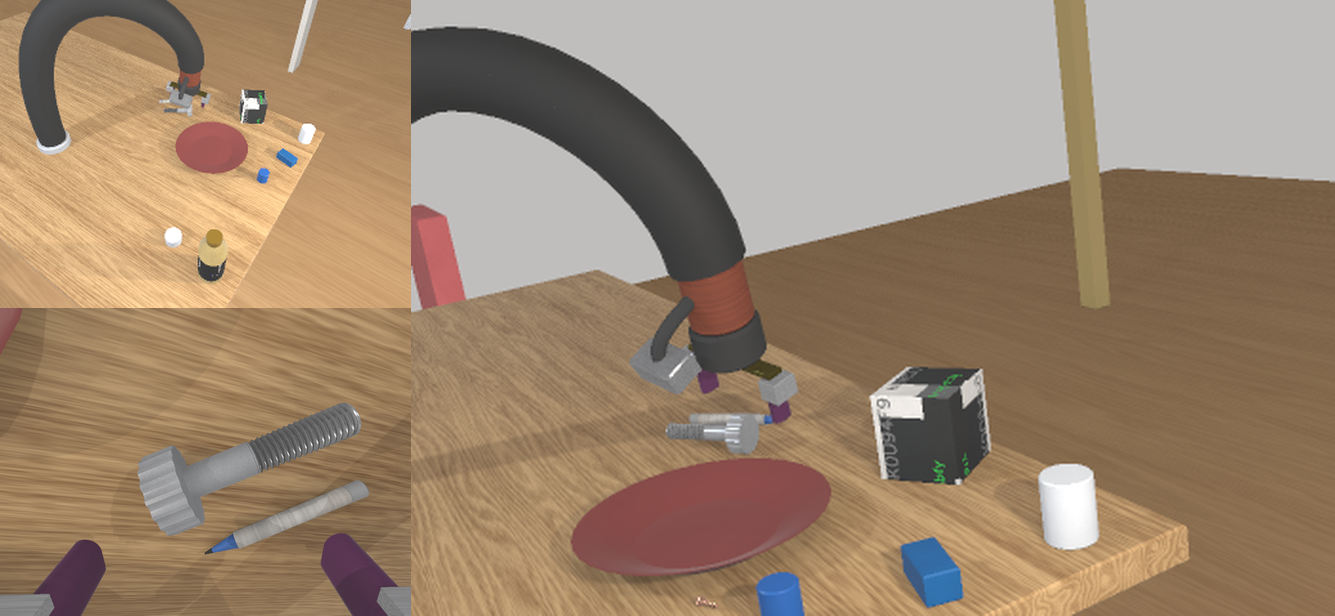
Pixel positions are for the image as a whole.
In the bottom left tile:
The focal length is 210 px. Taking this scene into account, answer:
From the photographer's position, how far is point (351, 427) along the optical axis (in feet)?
0.291

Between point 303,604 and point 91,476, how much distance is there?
24.5 centimetres

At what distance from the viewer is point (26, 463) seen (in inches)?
4.03

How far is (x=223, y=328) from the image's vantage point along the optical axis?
0.282ft

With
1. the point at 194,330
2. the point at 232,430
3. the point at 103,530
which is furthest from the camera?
the point at 103,530

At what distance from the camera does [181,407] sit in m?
0.100

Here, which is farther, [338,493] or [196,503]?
[338,493]

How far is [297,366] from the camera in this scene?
0.098 meters

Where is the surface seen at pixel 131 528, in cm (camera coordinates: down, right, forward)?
(4.2, -4.6, 13.4)

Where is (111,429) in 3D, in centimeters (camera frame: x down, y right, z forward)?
(-1.5, -4.4, 10.0)

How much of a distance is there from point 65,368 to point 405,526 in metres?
0.258

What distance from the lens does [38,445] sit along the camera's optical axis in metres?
0.099

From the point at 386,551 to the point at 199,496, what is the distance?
0.684 ft

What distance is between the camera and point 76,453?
10.3cm

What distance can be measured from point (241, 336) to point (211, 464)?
54 mm

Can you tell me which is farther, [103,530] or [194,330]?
[103,530]

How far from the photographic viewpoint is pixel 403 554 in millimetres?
203
